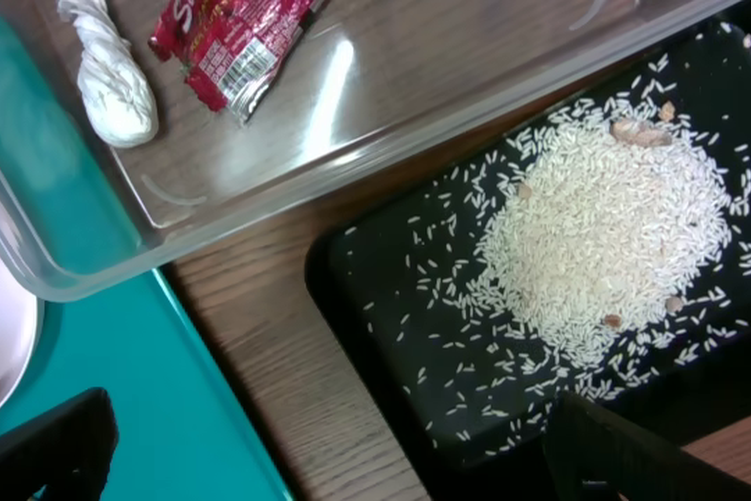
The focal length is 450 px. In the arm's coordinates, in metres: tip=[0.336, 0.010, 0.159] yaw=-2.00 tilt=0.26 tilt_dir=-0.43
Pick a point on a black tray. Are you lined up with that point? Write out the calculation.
Black tray: at (704, 395)
Where the gripper would land: (329, 261)
Gap right in the picture ≈ 0.210 m
Gap up in the picture ≈ -0.071 m
Picture right, in the arm's axes = (cos(yaw), sin(yaw)) = (cos(-2.00), sin(-2.00)) = (-0.416, -0.909)
Picture up, in the arm's axes = (-sin(yaw), cos(yaw)) = (0.909, -0.416)
Move = gap right × picture right + gap up × picture up = 0.210 × (-0.416, -0.909) + (-0.071) × (0.909, -0.416) = (-0.152, -0.161) m
Target = tip + move = (0.336, 0.010) + (-0.152, -0.161) = (0.184, -0.151) m
Length of the move = √((-0.152)² + (-0.161)²) = 0.221 m
Lined up (within 0.02 m)? 0.221 ≥ 0.02, so no
